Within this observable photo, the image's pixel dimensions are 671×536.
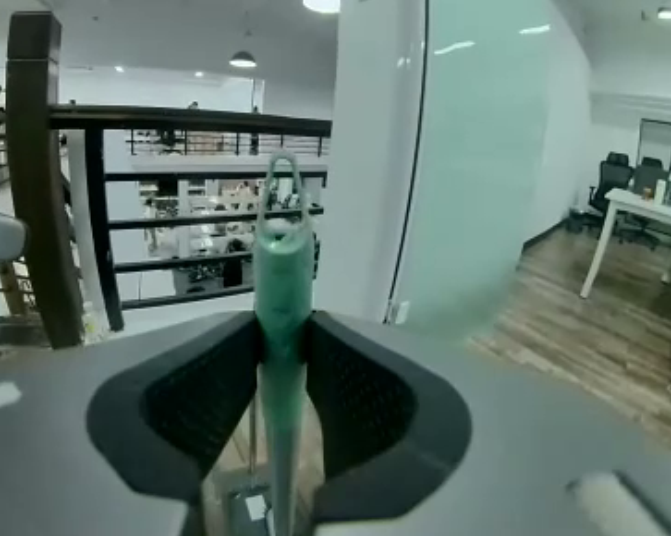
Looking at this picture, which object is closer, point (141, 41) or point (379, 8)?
point (379, 8)

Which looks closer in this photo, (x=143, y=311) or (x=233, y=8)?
(x=143, y=311)

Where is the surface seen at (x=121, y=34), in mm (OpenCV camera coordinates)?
(-3572, -3695, 2683)

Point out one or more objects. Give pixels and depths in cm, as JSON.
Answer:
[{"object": "broom", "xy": [280, 268], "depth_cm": 10.0}]

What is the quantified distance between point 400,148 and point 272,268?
31.01 inches

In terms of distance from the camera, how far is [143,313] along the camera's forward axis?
1.035 meters

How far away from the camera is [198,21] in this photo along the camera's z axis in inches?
124.25

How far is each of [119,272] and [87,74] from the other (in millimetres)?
5182

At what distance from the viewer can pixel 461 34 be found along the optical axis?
2.160 ft

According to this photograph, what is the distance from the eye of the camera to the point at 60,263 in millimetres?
711

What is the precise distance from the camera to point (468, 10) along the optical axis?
0.634 meters

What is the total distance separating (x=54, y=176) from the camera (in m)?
0.606

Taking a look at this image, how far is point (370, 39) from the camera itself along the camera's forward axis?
71.2cm

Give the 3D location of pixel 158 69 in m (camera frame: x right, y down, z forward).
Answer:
(-3.159, -3.395, 3.468)

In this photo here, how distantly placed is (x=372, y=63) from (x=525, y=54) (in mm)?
767

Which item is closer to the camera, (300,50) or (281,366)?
(281,366)

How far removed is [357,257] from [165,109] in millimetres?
853

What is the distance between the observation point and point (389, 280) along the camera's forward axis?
95.8 cm
